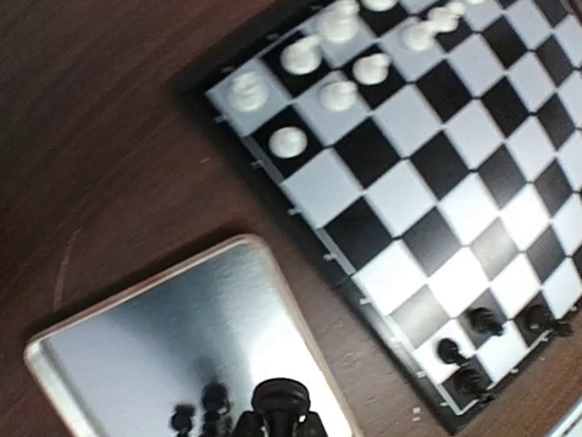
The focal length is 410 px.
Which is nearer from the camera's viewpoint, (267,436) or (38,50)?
(267,436)

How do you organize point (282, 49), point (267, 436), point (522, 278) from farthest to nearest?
point (522, 278) > point (282, 49) > point (267, 436)

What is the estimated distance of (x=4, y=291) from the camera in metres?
0.221

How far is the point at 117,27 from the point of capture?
220 mm

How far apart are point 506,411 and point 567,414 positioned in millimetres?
75

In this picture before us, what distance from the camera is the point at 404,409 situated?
9.91 inches

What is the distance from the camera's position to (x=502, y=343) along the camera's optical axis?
0.238 meters

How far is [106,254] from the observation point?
8.94 inches

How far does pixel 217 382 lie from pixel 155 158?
5.53 inches

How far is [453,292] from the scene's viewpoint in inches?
9.15

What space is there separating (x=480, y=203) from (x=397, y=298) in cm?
7.6

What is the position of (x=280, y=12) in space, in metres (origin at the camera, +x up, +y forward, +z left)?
(0.124, 0.228, 0.006)

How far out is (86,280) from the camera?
0.226 meters

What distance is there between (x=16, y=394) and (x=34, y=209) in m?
0.133

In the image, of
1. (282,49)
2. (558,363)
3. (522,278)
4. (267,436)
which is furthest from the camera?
(558,363)

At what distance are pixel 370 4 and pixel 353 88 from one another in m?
0.055

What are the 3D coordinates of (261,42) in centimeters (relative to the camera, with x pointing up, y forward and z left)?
(9.8, 21.3, 1.6)

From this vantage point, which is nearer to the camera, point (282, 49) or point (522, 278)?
point (282, 49)

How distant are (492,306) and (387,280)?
7.6 centimetres

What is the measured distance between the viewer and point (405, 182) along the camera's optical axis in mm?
226

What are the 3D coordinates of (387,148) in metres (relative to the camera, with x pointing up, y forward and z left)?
(0.039, 0.223, -0.054)

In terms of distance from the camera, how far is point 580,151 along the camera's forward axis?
0.238 m
